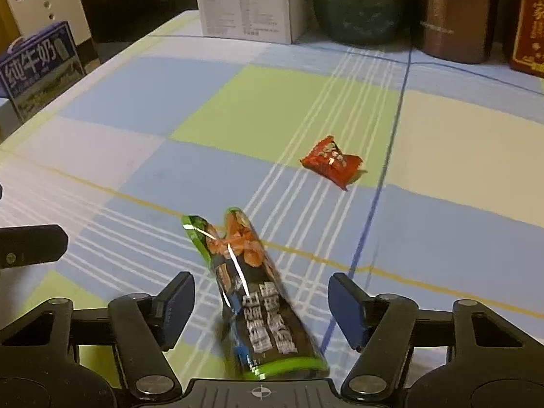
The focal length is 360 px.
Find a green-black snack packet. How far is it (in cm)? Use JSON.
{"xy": [271, 340], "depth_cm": 15.2}
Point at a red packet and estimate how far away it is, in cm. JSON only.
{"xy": [324, 160], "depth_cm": 25.1}
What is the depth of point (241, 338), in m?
0.16
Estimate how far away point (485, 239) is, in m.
0.19
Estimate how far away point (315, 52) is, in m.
0.40
